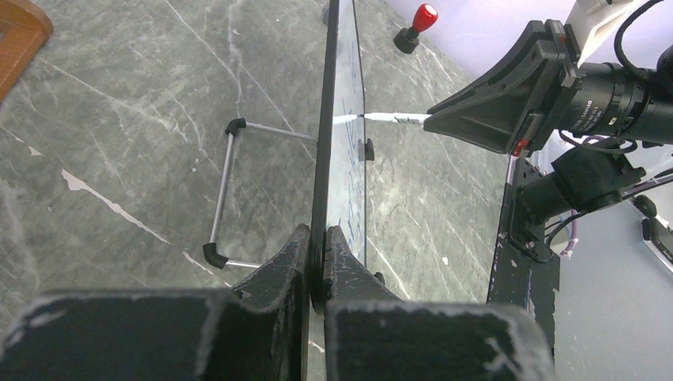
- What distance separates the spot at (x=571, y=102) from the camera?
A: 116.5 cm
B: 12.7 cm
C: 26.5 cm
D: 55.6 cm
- C
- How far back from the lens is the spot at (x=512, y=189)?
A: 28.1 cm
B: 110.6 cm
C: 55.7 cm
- C
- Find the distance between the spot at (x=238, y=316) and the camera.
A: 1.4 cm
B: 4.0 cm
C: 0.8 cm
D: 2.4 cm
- B
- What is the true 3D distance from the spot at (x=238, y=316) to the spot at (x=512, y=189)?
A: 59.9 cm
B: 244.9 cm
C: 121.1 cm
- A
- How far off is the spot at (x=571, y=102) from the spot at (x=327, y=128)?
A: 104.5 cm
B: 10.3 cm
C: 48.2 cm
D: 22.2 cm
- D
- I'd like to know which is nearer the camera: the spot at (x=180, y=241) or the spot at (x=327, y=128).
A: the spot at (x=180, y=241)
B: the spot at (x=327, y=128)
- B
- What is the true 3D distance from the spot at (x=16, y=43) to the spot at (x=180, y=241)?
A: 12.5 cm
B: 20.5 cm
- B
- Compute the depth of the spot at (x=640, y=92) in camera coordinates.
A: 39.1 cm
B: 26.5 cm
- B
